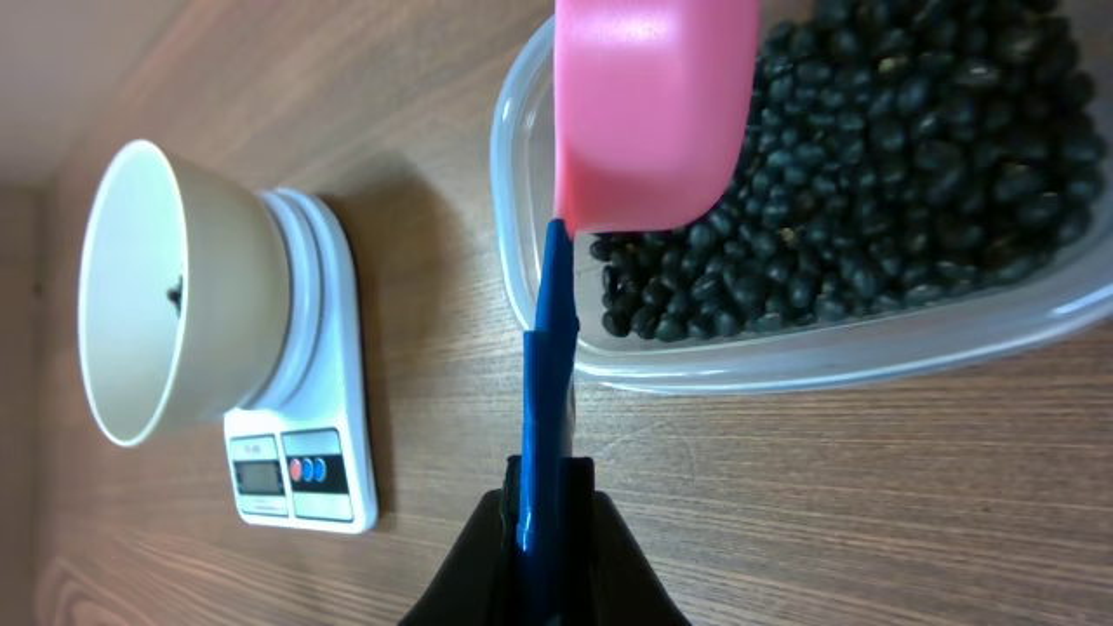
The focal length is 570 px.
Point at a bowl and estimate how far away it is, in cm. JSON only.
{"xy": [183, 228], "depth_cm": 26.2}
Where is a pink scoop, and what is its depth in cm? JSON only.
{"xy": [654, 58], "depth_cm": 10.4}
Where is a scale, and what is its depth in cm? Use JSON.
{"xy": [296, 432], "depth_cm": 34.7}
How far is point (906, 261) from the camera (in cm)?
14.5
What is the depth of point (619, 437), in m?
0.236
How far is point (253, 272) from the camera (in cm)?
29.3
